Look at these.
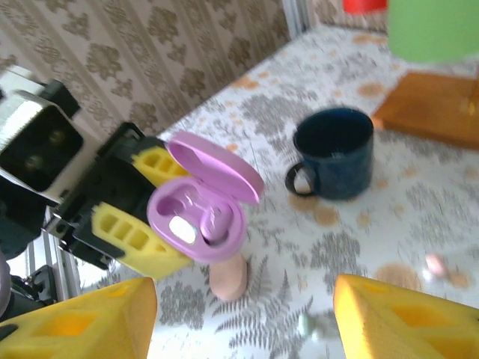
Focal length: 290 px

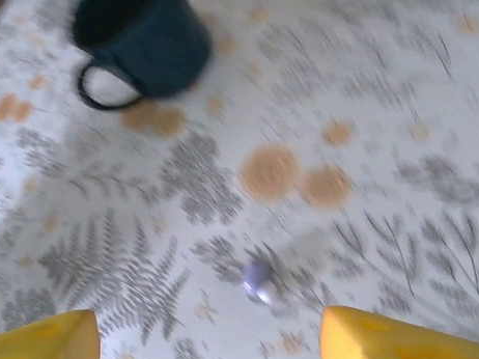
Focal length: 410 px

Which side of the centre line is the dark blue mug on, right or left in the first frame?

Right.

